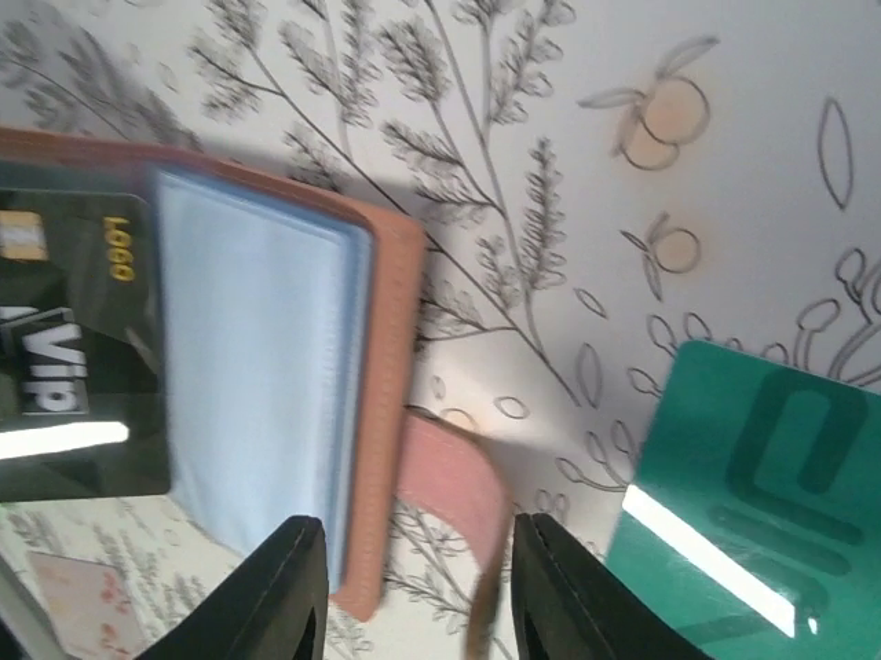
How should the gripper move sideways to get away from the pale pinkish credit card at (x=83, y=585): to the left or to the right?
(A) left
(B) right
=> B
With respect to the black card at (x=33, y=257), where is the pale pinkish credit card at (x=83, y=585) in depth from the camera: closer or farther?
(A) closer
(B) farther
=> B
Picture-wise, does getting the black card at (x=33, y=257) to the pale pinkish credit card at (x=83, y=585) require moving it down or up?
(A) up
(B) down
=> B
